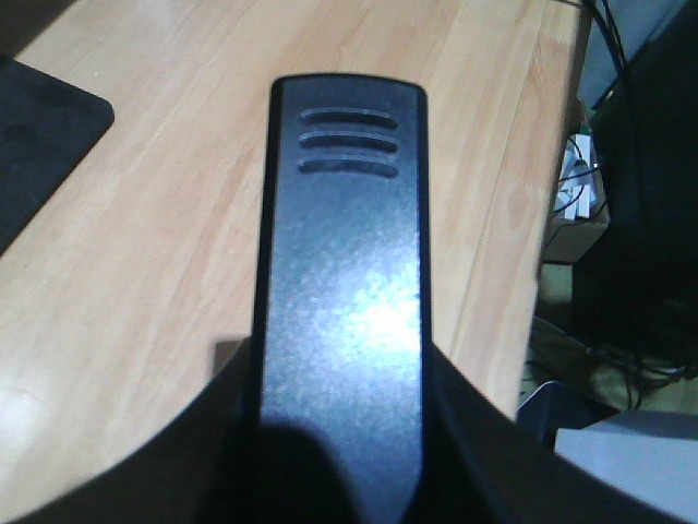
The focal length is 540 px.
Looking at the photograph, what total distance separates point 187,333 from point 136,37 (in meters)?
0.262

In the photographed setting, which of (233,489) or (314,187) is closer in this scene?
(233,489)

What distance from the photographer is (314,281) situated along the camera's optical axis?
0.093 metres

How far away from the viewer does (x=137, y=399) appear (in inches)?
11.51

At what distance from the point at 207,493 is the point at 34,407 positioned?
0.272 meters

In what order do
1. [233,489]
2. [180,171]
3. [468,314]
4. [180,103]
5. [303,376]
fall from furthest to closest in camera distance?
[180,103] → [180,171] → [468,314] → [303,376] → [233,489]

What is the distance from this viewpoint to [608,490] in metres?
0.062

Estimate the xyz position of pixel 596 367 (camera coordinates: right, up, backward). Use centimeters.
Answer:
(52.0, -24.8, -106.3)

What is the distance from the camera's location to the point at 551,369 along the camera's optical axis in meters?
1.052

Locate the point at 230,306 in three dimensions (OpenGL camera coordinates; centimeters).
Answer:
(-6.2, -3.9, -32.5)

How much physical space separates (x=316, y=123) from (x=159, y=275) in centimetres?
25.1

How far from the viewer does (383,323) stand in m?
0.090

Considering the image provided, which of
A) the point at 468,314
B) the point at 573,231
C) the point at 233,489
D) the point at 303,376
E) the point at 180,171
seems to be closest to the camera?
the point at 233,489

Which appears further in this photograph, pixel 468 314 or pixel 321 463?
pixel 468 314

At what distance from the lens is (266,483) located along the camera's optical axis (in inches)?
2.53

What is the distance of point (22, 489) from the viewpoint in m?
0.266

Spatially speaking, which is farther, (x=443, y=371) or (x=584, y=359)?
(x=584, y=359)

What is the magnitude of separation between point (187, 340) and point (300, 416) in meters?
0.245

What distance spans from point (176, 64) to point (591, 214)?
87.5cm

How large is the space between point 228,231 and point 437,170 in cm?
16.2

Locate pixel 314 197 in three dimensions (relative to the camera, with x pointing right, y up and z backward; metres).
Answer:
(-0.003, 0.008, -0.100)

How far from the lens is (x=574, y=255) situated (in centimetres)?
113.3

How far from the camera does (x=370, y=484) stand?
0.069 metres
